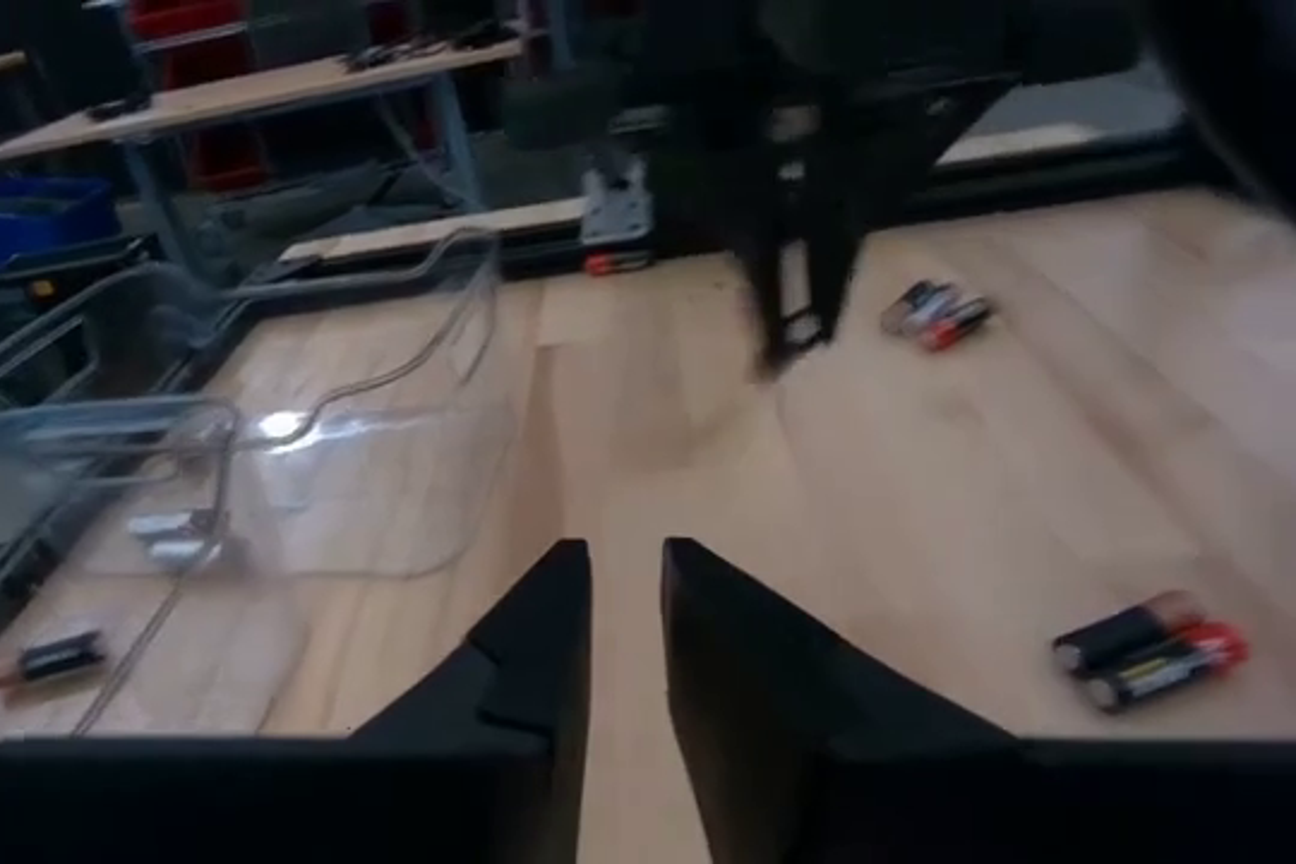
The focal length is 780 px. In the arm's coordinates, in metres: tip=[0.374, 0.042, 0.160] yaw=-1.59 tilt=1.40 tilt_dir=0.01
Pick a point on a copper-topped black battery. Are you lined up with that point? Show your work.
Copper-topped black battery: pixel (1170, 613)
Where the gripper would land, going straight down: below the picture
Offset right in the picture ~ 0.175 m
Offset up in the picture ~ 0.106 m
Picture right, in the arm's axes = (cos(yaw), sin(yaw)) = (cos(-1.59), sin(-1.59)) = (-0.019, -1.000)
Picture up, in the arm's axes = (-sin(yaw), cos(yaw)) = (1.000, -0.019)
Move = offset right * picture right + offset up * picture up = 0.175 * (-0.019, -1.000) + 0.106 * (1.000, -0.019) = (0.103, -0.177) m
New position = tip + move = (0.374, 0.042) + (0.103, -0.177) = (0.477, -0.135) m
Length of the move = sqrt(0.103**2 + (-0.177)**2) = 0.205 m
Lined up (within 0.02 m)? 0.205 >= 0.02, so no
